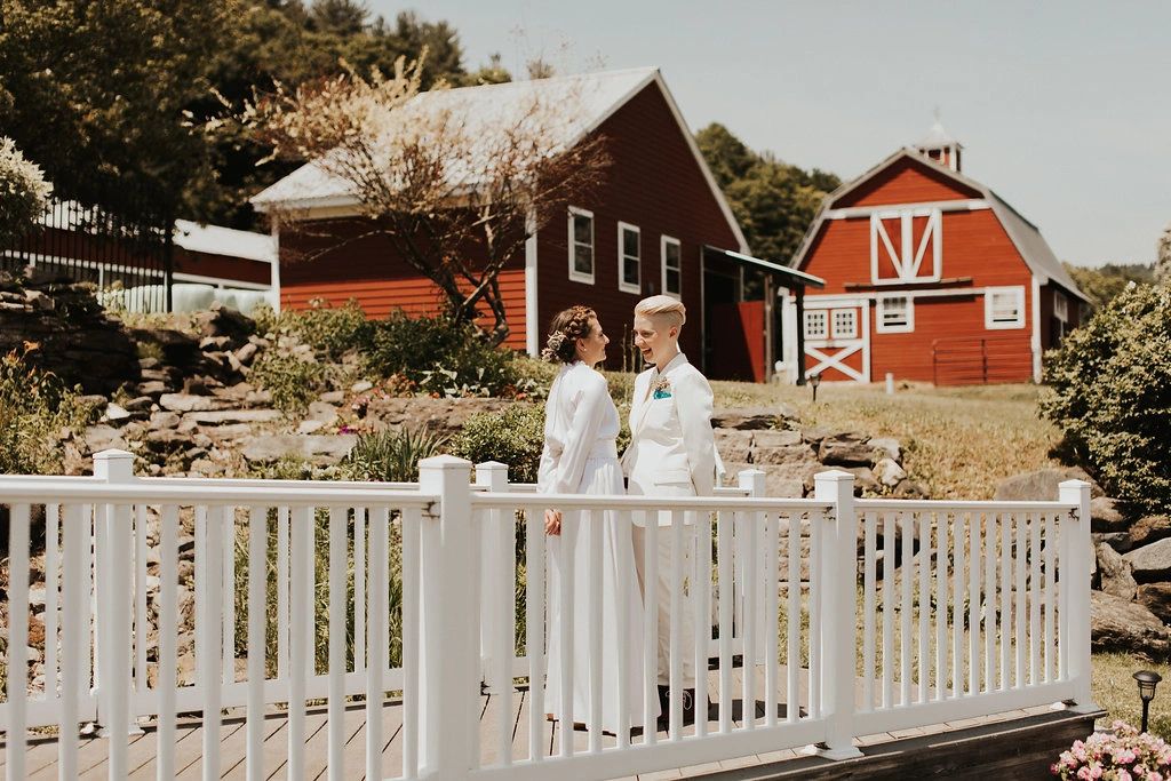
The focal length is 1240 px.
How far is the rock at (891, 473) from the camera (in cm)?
1227.3
